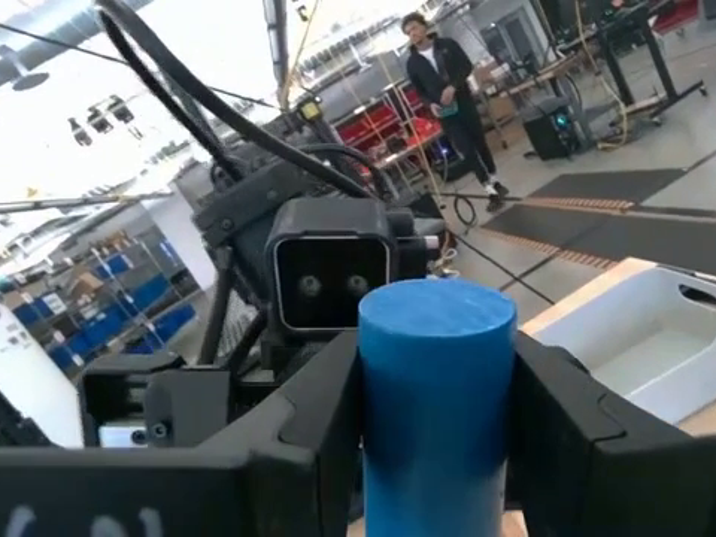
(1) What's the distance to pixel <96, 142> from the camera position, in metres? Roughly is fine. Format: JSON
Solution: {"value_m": 4.19}
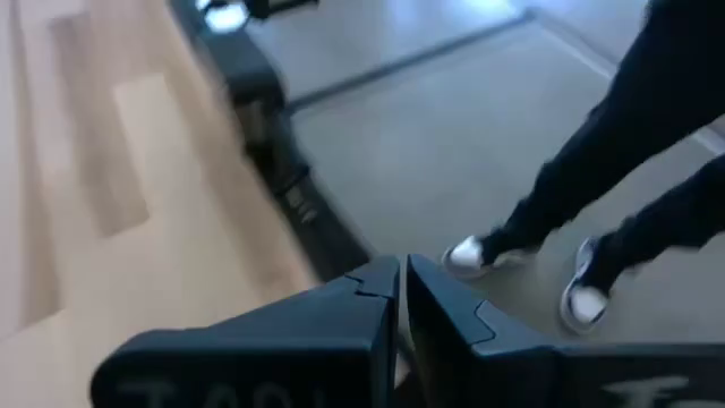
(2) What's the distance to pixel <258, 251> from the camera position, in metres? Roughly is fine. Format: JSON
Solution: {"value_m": 0.17}
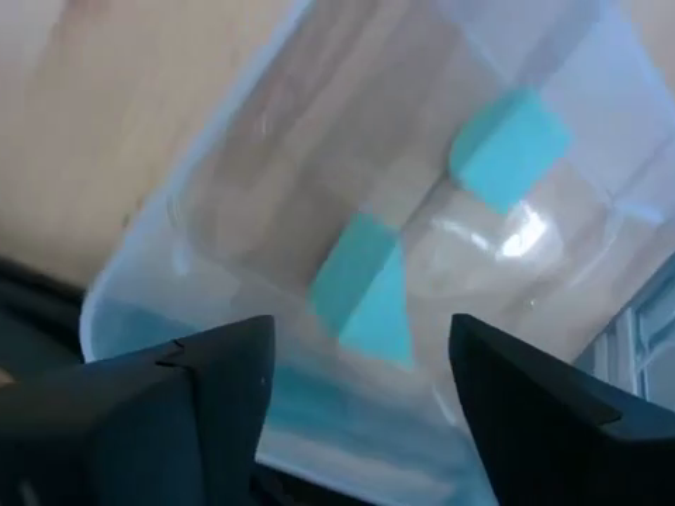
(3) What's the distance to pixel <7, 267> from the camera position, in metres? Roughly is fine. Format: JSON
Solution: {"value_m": 0.14}
